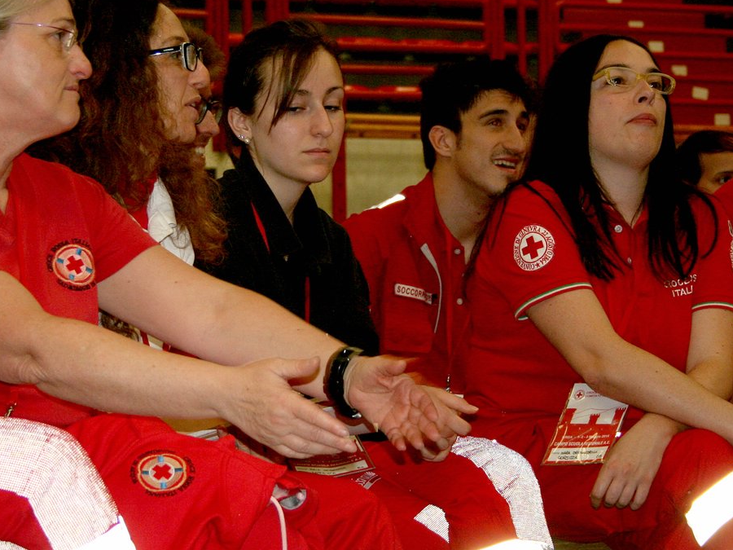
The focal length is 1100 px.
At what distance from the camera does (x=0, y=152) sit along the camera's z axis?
189 cm

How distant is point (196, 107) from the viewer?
9.25ft

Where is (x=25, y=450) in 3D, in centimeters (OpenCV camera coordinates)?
(-45, 23, 141)

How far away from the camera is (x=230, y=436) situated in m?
1.78

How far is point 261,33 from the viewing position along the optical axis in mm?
2968

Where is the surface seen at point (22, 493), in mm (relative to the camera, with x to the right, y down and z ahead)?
(-446, 283, 1400)

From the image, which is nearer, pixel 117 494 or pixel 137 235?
pixel 117 494

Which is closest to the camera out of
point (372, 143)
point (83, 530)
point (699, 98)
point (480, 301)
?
point (83, 530)

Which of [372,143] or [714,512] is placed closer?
[714,512]

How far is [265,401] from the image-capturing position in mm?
1526

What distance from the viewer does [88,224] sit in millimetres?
2018

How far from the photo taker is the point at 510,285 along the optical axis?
263 cm

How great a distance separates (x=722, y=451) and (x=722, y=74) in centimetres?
654

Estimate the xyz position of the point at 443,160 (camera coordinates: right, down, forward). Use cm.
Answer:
(26, -38, 370)

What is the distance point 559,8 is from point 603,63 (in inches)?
195

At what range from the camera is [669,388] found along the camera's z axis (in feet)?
8.01

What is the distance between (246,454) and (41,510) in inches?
15.1

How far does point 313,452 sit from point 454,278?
1949 mm

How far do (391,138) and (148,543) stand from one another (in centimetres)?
519

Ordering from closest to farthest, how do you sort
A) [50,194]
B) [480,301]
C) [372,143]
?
[50,194], [480,301], [372,143]

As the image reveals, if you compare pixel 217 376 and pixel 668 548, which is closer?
pixel 217 376

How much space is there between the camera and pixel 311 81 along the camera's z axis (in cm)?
294

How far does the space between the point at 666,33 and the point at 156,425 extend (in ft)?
22.3
